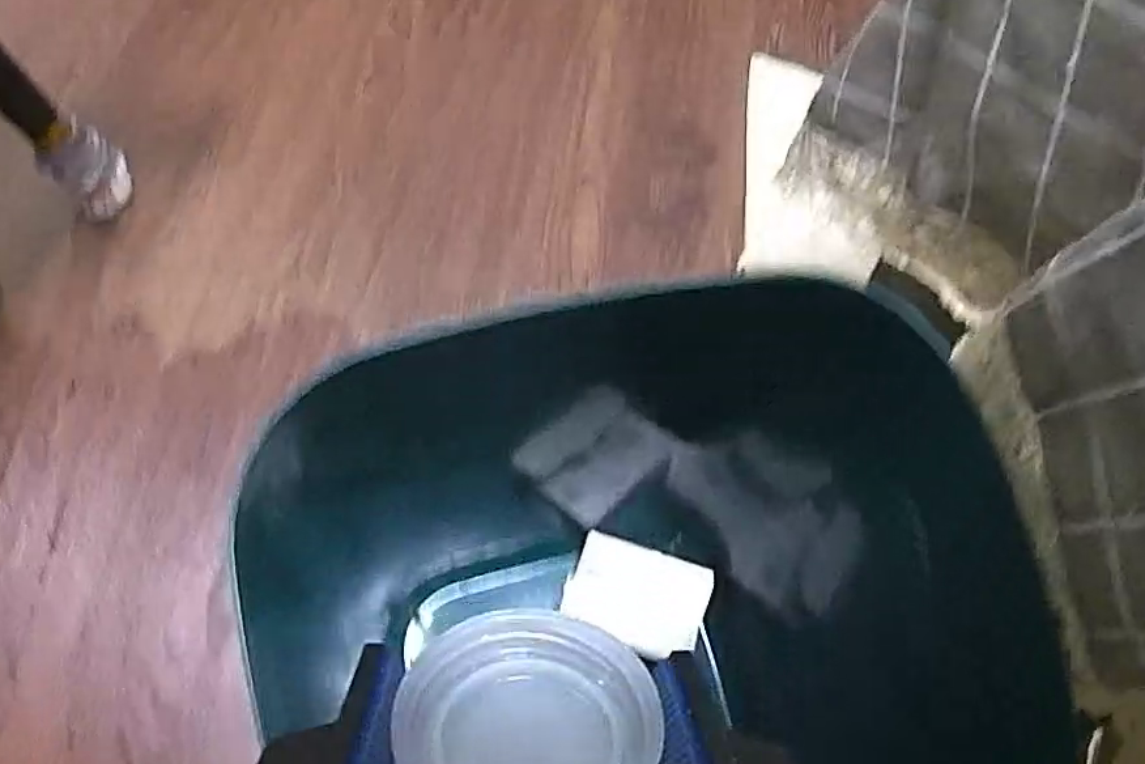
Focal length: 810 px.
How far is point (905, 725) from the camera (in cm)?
28.9
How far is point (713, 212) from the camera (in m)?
0.587
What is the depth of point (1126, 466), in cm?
15.8
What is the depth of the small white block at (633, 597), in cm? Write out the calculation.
True size ≈ 7.9 cm
Edge pixels: (570, 576), (703, 621)
Apparent size = √((703 - 570)² + (621 - 576)²) = 140 px
Distance from the camera = focal length · true size / apparent size = 810 · 7.9 / 140 = 45.7 cm
